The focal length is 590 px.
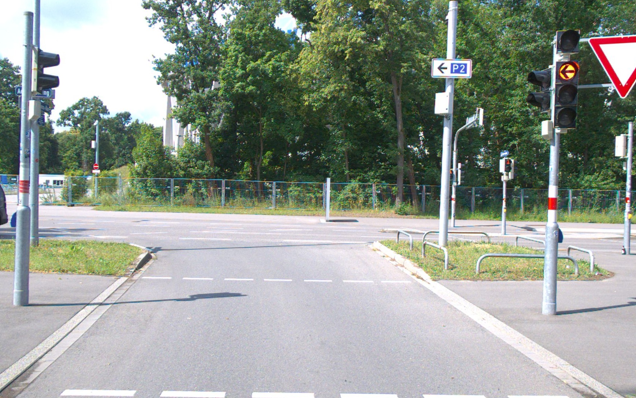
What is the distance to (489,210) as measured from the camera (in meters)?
39.7

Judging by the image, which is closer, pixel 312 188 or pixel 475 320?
pixel 475 320

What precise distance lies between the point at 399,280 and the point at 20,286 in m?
6.04

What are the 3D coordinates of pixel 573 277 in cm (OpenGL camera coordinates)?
(466, -137, -1086)

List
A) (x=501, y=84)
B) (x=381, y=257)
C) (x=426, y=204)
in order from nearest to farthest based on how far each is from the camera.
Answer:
(x=381, y=257) < (x=426, y=204) < (x=501, y=84)

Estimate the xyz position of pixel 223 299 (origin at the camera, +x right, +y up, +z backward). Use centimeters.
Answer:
(-134, -136, -844)

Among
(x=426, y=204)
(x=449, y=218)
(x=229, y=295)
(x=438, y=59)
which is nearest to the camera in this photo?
(x=229, y=295)

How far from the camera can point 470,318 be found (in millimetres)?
7482

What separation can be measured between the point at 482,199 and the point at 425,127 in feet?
26.9

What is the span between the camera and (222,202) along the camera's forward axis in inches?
1648

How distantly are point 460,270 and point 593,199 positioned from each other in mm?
37243

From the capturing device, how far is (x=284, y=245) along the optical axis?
15.9 meters

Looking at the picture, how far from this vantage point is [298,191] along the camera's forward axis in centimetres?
4304

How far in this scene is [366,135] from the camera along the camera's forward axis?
141ft

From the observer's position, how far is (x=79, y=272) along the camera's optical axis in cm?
1030

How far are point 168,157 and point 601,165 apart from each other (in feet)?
106

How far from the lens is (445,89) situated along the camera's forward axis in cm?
4373

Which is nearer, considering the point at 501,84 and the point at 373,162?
the point at 373,162

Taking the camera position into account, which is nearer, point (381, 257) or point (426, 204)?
point (381, 257)

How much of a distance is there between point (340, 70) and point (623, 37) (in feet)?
101

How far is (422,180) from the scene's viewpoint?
4467 centimetres

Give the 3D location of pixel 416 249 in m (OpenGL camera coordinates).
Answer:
(2.33, -1.14, -14.14)

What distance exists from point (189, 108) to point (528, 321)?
36.8 metres
